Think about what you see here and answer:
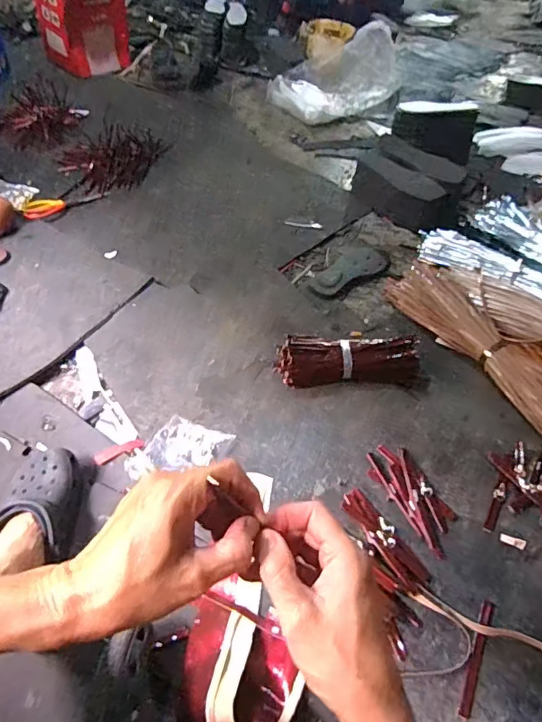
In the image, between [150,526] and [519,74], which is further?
[519,74]

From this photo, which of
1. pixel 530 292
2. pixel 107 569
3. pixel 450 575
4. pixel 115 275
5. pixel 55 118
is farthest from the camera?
pixel 55 118

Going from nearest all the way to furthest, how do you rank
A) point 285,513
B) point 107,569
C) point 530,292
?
point 107,569
point 285,513
point 530,292

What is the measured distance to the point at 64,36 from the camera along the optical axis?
5.431 ft

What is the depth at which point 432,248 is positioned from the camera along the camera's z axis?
1.153 meters

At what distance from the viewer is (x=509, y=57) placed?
2.008 metres

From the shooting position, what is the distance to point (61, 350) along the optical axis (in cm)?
95.5

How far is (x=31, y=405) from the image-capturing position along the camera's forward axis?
2.803ft

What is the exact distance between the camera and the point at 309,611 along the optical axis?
293 millimetres

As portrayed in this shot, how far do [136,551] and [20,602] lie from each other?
0.065 metres

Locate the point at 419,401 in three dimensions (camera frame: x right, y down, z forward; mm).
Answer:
(266, 72, 853)

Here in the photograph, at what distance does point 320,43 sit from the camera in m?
1.873

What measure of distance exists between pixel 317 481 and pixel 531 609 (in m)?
0.326

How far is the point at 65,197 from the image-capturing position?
1.356 metres

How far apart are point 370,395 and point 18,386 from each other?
653 mm

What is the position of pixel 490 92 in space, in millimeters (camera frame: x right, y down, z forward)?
(813, -995, 1769)

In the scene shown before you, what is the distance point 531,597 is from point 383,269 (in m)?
0.726

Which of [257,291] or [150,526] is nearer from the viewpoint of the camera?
[150,526]

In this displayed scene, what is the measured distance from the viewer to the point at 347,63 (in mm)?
1705

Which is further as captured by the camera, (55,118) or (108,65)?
(108,65)

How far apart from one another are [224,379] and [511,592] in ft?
1.826

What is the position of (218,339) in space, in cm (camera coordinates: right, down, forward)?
(-10.4, -4.3, 94.6)

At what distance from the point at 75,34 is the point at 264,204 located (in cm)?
104.0
